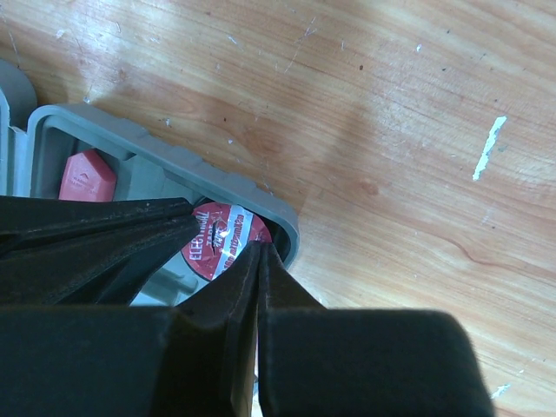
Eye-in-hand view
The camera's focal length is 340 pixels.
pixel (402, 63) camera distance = 0.12m
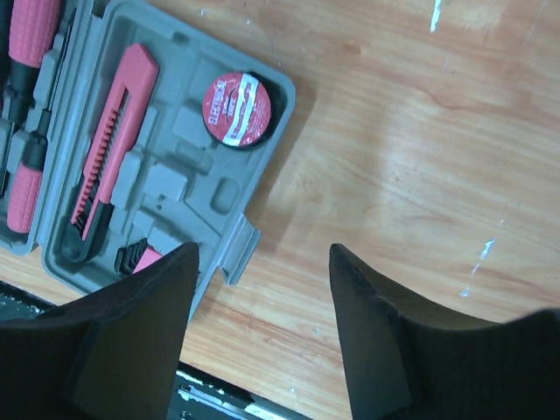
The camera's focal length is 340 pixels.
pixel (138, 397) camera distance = 0.09m
